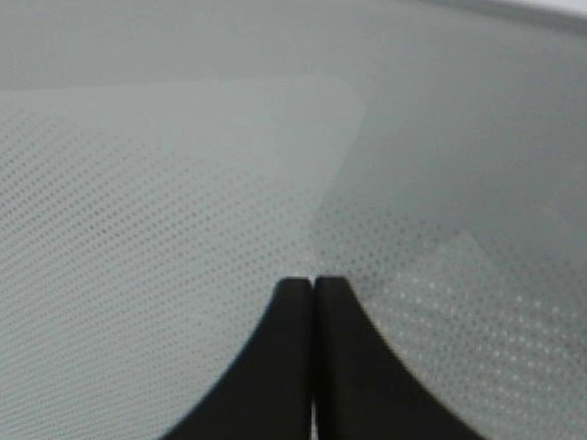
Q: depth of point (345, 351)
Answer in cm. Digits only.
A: 9.1
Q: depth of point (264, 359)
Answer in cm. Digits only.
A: 9.0
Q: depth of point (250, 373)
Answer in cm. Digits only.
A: 8.7
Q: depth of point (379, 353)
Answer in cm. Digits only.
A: 9.1
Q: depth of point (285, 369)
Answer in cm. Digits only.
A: 8.8
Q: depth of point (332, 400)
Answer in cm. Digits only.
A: 8.4
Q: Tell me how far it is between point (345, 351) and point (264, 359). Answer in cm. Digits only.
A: 1.1
